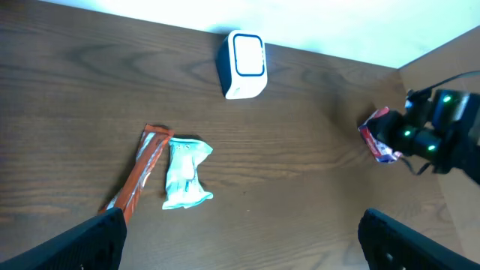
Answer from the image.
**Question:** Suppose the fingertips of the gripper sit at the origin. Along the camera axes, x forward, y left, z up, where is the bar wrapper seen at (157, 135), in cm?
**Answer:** (32.0, 14.2, 3.4)

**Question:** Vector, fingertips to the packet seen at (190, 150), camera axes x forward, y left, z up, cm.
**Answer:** (32.4, 8.7, 0.8)

